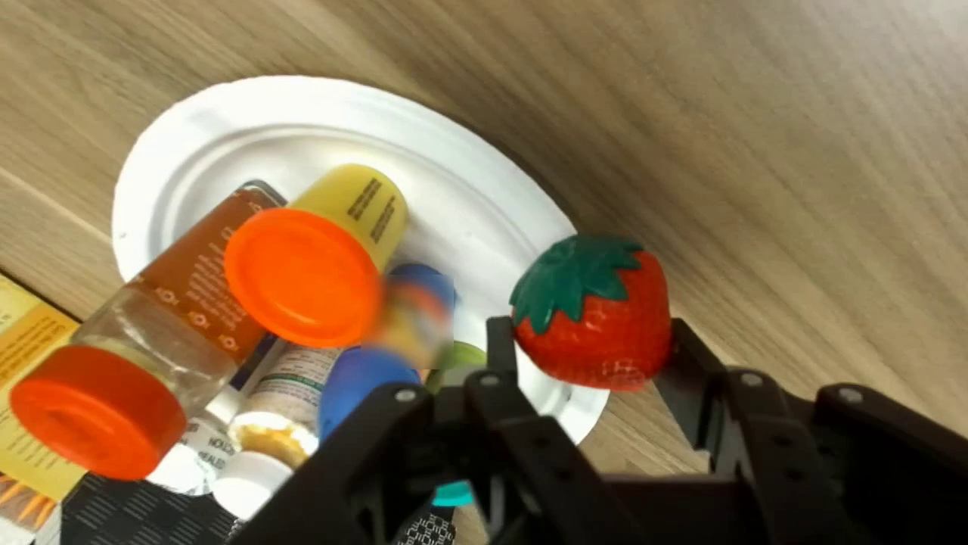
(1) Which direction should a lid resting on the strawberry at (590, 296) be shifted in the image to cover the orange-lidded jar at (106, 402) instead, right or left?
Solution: left
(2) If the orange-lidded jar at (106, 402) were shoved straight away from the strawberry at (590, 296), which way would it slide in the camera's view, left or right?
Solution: left
